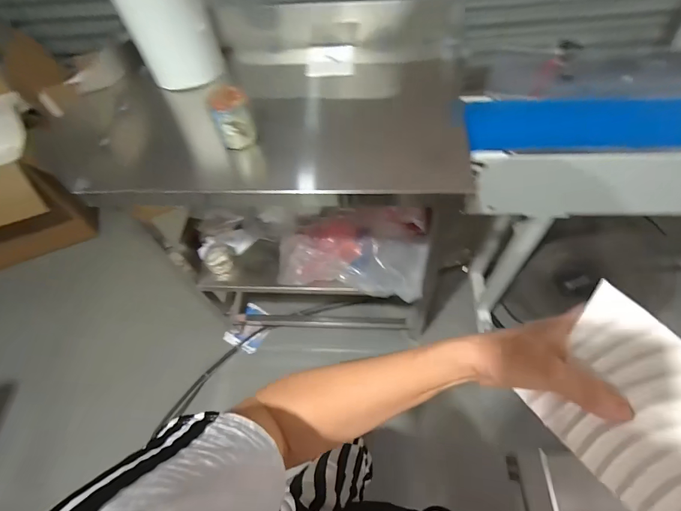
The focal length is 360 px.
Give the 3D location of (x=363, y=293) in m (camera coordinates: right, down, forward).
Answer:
(0.070, 0.119, 1.094)

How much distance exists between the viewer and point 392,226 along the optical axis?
1159 mm

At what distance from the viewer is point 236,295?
152.5 cm

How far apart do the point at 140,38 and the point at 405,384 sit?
3.176 ft

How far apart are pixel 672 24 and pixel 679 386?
260.5 cm

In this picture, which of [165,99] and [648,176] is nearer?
[648,176]

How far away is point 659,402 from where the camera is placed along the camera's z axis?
244mm

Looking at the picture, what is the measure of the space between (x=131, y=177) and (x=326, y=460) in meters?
0.895

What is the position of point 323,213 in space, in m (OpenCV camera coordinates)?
(-0.058, -0.138, 1.231)

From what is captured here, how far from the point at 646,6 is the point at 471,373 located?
8.575 feet

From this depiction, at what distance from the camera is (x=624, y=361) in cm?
26.3

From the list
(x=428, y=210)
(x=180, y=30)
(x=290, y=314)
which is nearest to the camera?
(x=180, y=30)

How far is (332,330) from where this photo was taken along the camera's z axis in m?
1.559

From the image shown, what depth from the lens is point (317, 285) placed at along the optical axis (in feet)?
3.440

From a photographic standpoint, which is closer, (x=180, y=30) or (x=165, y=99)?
(x=180, y=30)

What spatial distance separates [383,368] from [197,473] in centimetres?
18.0

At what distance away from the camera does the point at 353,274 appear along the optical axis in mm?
1084

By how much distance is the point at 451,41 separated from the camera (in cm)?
92.5

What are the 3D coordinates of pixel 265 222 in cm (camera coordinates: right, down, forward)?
(-25.3, -10.7, 123.4)

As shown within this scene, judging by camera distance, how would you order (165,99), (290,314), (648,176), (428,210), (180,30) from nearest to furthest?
(648,176) → (180,30) → (165,99) → (428,210) → (290,314)

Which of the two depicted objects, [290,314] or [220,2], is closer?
[220,2]

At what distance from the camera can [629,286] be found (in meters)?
1.104

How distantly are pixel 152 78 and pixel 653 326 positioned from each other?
1102 mm
